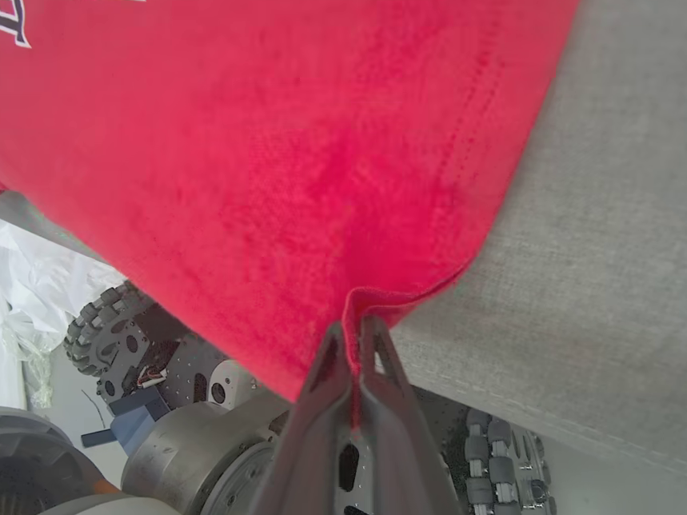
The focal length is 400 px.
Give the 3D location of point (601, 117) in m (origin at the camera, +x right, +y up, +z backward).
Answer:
(0.060, 0.033, -0.091)

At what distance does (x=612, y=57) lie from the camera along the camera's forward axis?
0.283ft

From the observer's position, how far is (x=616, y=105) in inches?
3.51

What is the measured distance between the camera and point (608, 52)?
8.6 cm

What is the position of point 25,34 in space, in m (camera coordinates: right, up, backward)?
(-0.145, 0.102, -0.175)

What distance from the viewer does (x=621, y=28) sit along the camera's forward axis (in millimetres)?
84

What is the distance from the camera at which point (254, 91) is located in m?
0.12

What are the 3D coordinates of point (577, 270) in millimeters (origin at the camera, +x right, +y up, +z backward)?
(61, -4, -102)

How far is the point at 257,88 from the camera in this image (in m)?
0.12

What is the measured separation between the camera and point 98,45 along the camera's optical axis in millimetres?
153

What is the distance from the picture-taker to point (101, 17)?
14.8 cm

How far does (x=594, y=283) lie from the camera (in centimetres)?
10.1
